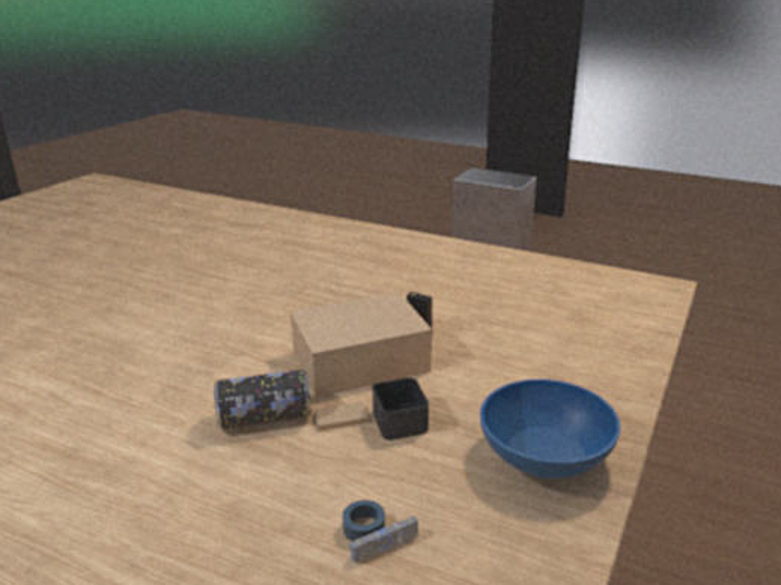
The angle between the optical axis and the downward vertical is 64 degrees.
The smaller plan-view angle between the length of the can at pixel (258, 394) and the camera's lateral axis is 12 degrees.
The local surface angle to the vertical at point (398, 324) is 90 degrees.
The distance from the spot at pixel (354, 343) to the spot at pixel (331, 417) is 11 centimeters.
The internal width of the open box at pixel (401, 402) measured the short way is 6 centimeters.
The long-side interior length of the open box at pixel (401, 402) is 7 centimeters.
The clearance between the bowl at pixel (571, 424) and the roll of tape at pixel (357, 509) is 15 centimeters.
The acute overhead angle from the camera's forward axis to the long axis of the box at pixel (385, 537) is 63 degrees.
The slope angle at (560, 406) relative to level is 53 degrees.
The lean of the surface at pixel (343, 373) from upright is 0 degrees.
